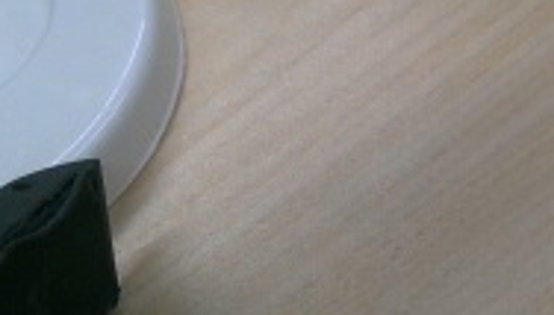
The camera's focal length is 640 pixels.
What distance is point (63, 181) from the camera at? (in inches) Answer in JSON.
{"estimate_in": 3.2}
distance camera point (528, 36)
(in inches) Answer in JSON.
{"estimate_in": 4.5}
what is distance between point (528, 36) and point (63, 181)
(in inches) Answer in JSON.
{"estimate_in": 3.3}
